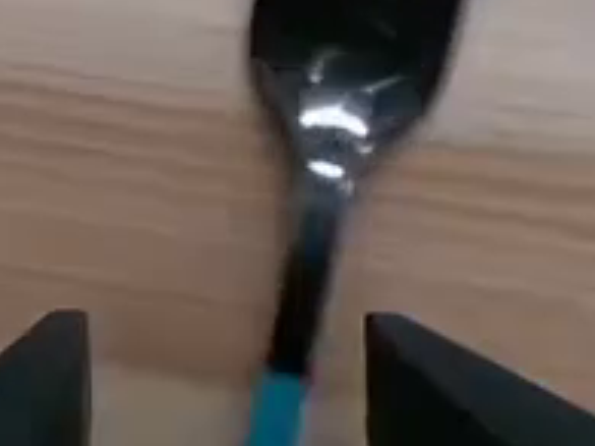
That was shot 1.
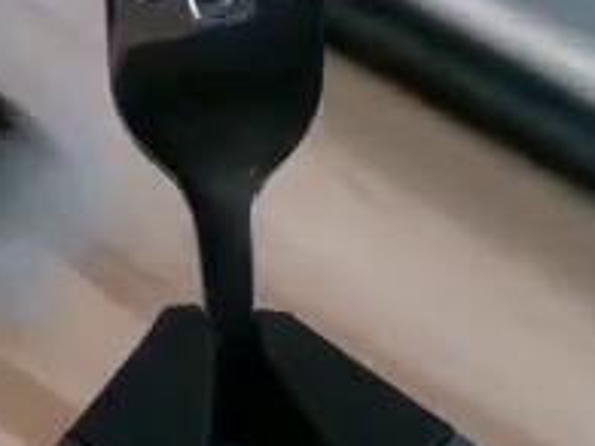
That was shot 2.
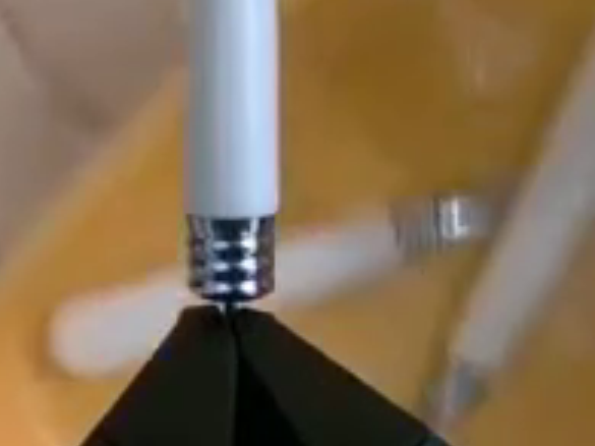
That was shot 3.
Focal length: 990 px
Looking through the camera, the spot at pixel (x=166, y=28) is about 223 millimetres away.
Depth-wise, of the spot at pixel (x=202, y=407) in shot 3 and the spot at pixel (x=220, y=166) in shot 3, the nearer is the spot at pixel (x=202, y=407) in shot 3.
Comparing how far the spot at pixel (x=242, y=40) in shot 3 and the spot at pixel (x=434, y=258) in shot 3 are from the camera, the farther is the spot at pixel (x=434, y=258) in shot 3.
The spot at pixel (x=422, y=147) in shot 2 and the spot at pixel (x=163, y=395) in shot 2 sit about 212 millimetres from each other.
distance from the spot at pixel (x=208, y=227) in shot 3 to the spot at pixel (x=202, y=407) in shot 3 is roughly 27 millimetres
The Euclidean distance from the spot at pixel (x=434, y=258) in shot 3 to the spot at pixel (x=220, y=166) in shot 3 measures 133 millimetres.
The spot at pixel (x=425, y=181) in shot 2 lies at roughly 281 millimetres from the camera.
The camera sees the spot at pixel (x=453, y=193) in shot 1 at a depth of 124 millimetres.
